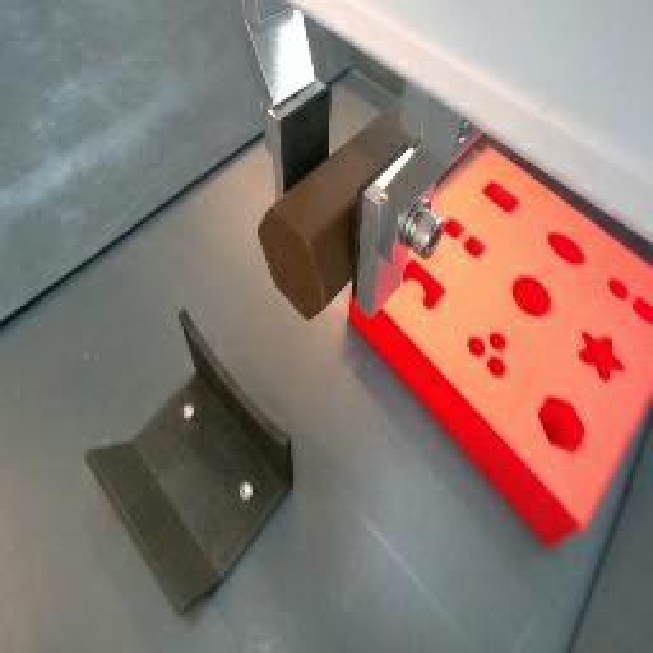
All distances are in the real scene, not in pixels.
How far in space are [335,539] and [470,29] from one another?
0.297m

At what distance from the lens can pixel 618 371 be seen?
33.1cm

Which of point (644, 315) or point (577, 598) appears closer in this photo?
point (577, 598)

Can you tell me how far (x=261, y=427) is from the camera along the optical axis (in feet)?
0.959

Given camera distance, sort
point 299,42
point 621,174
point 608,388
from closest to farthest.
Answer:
point 621,174 < point 299,42 < point 608,388

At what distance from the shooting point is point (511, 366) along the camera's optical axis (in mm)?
330

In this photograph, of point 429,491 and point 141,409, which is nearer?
point 429,491

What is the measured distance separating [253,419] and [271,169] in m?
0.288

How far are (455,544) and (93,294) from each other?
1.270 feet

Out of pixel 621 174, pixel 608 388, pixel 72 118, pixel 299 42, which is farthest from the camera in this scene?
pixel 72 118

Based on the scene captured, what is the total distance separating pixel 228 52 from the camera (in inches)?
19.75

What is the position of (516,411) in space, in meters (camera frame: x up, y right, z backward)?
(-0.051, 0.155, -0.312)

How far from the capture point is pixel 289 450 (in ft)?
0.921

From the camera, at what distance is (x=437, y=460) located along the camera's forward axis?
34.4cm

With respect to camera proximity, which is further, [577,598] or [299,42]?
[577,598]

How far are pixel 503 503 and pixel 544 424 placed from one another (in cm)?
6.0

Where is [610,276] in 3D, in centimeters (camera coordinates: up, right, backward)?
(3.6, 27.9, -37.7)

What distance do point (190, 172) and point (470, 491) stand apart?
39.9cm

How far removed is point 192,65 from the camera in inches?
18.82

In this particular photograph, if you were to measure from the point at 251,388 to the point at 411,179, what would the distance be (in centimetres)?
28.3

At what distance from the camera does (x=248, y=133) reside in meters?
0.516

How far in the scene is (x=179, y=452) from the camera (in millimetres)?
332

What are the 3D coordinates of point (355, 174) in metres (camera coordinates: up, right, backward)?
(0.037, 0.012, -0.130)
